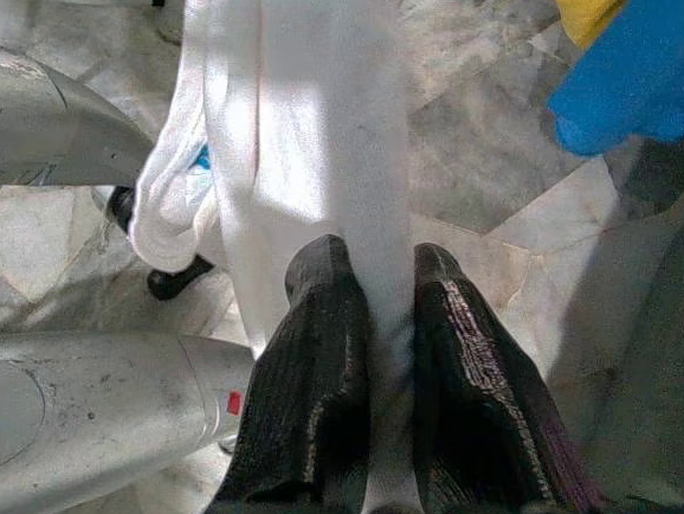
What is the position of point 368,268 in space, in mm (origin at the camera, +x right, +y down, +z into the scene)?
(4, 2, 74)

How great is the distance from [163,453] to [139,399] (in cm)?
4.0

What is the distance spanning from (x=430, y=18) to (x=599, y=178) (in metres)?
0.479

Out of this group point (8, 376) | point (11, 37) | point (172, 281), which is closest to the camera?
point (8, 376)

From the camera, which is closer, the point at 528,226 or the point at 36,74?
the point at 36,74

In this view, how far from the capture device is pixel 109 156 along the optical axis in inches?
16.47

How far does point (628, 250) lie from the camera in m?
0.865

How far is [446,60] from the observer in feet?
3.211

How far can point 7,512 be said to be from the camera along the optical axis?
218mm

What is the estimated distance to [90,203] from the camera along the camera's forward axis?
0.877 meters

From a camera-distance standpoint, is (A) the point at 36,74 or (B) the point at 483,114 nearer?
(A) the point at 36,74

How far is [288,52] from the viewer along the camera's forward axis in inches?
4.12

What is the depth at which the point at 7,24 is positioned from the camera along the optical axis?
99.0cm

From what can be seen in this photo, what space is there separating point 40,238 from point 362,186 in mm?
951

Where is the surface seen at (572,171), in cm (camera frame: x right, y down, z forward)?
(43.8, -16.3, 90.7)

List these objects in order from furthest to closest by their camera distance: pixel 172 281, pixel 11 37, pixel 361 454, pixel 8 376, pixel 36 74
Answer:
pixel 11 37 → pixel 172 281 → pixel 36 74 → pixel 8 376 → pixel 361 454

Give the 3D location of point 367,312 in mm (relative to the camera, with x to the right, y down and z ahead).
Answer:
(4, 8, 72)

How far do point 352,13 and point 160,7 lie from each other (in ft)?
3.652

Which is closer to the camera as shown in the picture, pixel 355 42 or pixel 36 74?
pixel 355 42

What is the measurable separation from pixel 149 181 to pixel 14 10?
1048 mm

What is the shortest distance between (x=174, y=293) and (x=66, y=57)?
21.79 inches

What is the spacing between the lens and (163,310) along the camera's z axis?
81.9 cm

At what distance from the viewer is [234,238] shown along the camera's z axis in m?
0.138
